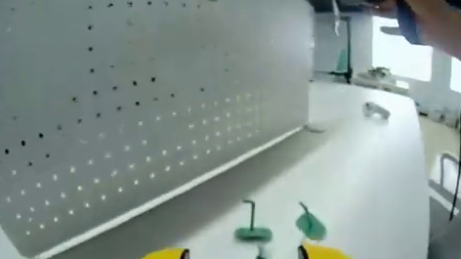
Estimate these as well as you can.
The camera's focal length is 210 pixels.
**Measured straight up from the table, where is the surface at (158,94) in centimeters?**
15.7

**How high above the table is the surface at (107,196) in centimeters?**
4.9

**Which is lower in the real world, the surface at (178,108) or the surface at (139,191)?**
surface at (139,191)

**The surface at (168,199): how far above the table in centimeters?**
0.0

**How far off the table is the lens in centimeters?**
19.4

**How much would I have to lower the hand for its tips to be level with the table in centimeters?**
9.5

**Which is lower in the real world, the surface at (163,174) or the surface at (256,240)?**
surface at (256,240)

